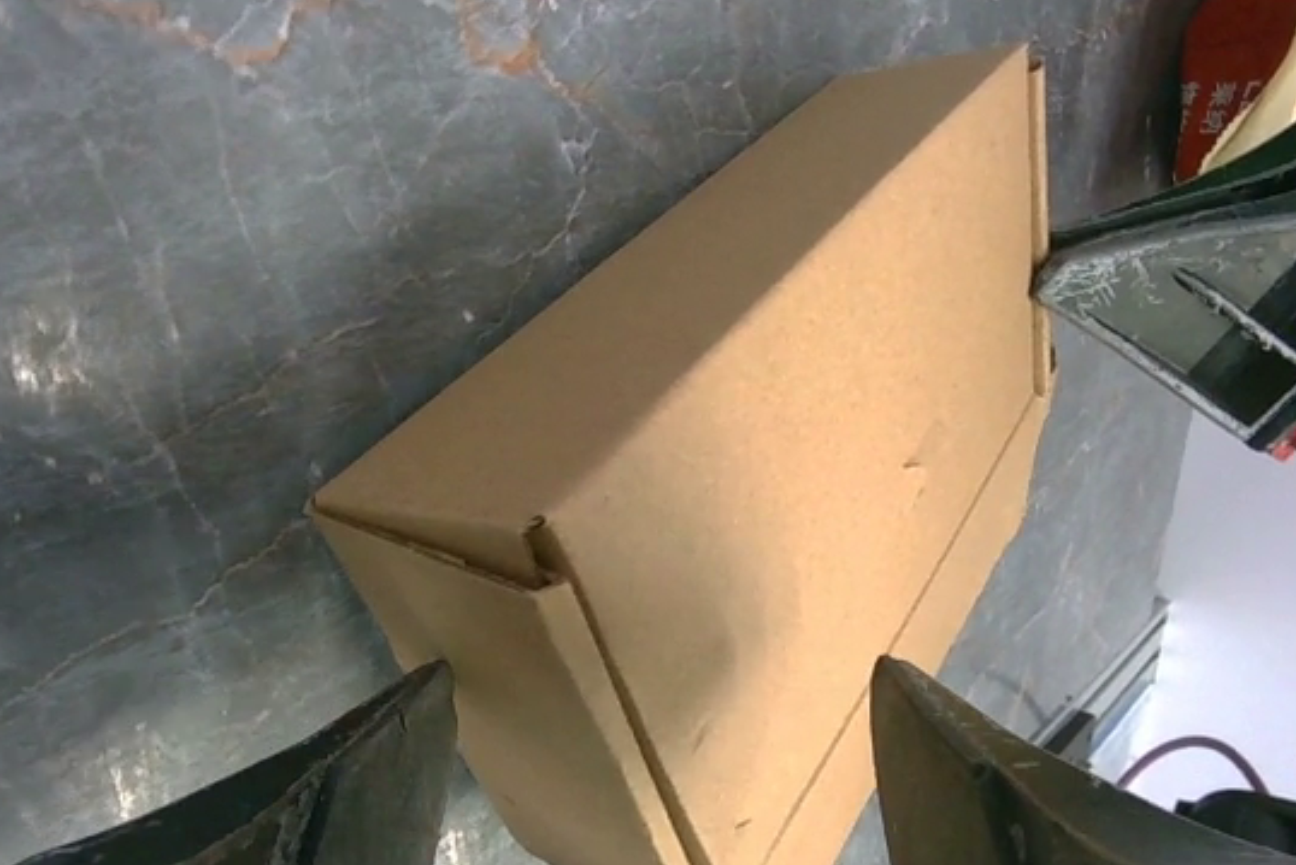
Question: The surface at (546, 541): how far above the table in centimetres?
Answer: It's 6 cm up.

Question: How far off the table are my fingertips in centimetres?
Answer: The tips are 5 cm up.

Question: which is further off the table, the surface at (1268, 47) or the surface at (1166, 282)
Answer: It's the surface at (1166, 282).

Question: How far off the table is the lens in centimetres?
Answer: It's 14 cm up.

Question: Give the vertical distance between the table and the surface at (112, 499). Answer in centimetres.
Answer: Its height is 0 cm.

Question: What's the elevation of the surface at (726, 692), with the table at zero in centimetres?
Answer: Its height is 6 cm.

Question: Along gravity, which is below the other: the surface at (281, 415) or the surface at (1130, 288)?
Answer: The surface at (281, 415) is lower.

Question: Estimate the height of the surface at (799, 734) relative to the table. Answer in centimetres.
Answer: Its height is 6 cm.

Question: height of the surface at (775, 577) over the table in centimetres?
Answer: It's 6 cm up.

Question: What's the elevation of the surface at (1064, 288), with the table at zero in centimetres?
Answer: Its height is 6 cm.

